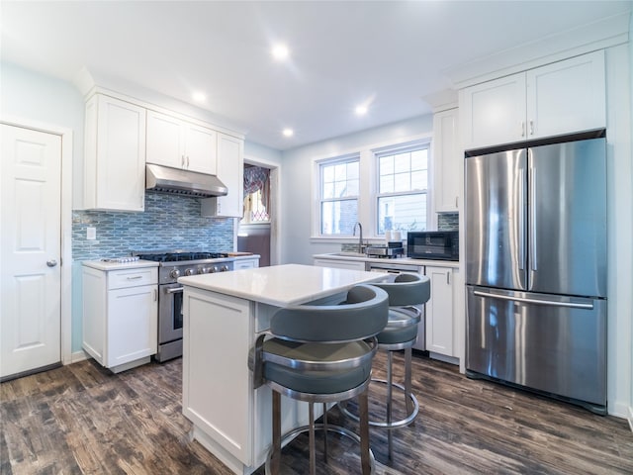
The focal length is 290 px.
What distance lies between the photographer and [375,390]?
7.64ft

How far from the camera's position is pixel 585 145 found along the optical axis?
207 centimetres

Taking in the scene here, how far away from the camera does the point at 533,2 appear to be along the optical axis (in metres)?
1.84

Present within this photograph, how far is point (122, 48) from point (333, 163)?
9.57 ft

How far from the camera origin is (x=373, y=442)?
5.71 feet

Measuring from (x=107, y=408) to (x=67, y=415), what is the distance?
0.73ft

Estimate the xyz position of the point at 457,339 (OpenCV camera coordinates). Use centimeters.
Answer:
(132, 96, 275)

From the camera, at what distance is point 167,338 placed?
112 inches

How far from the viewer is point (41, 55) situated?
2395 mm

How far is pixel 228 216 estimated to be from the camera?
12.6 ft

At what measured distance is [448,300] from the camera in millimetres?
2791

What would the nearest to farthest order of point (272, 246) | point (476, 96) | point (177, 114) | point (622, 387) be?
1. point (622, 387)
2. point (476, 96)
3. point (177, 114)
4. point (272, 246)

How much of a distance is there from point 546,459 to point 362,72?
9.87 feet

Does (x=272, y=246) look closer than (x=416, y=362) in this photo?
No

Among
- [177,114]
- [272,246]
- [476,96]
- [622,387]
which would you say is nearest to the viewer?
[622,387]

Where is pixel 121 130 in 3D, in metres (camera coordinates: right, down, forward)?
(-1.90, -1.04, 2.85)

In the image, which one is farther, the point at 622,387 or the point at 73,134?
the point at 73,134

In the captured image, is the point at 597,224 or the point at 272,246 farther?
the point at 272,246

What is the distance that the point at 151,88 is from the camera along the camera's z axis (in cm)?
291

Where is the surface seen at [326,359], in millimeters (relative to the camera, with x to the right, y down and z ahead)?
(43, 511, 1229)

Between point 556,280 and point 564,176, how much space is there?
2.50 ft

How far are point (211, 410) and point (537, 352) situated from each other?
2.35m

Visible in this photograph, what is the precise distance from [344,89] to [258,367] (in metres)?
2.68
